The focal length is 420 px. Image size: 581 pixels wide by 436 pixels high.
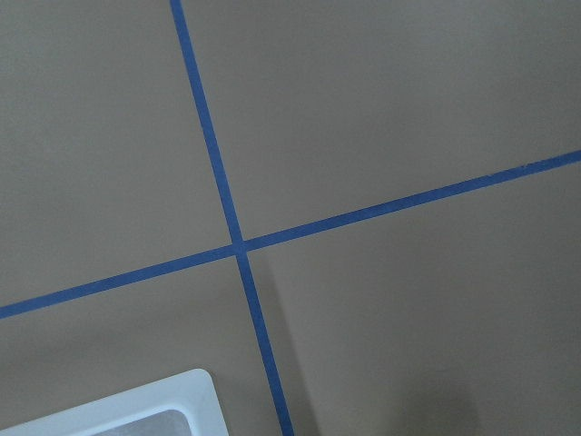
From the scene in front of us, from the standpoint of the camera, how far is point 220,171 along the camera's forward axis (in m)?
0.363

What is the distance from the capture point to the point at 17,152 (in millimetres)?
358

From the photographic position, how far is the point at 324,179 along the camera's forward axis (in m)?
0.365

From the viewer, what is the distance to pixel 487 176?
369mm

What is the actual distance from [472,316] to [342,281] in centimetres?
11.7

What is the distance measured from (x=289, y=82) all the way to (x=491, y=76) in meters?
0.178

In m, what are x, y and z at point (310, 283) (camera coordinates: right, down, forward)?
(0.016, 0.054, 0.363)

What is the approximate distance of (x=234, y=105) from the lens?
0.364 metres

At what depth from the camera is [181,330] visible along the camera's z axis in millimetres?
359

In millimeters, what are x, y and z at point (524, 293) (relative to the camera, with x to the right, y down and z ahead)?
(204, 64, 368)

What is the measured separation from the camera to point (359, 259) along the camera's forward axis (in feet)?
1.197

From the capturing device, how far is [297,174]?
0.365 m

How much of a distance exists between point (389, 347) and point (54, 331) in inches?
11.23

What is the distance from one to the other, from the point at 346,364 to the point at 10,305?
28.9cm

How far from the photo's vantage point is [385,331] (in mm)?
364

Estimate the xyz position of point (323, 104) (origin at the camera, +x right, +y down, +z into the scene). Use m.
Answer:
(0.028, -0.101, 0.366)

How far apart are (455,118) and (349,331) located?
0.207m

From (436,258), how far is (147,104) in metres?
0.282
